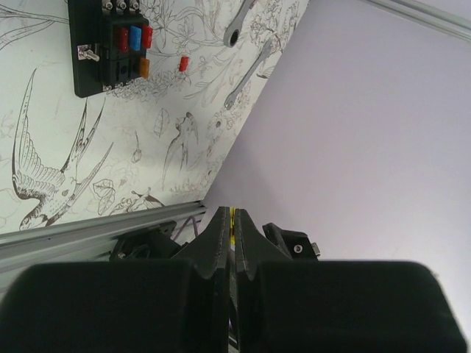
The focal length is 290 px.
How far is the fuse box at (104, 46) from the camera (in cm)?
25.0
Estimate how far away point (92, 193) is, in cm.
35.9
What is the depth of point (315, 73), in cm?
76.1
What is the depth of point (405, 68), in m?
0.720
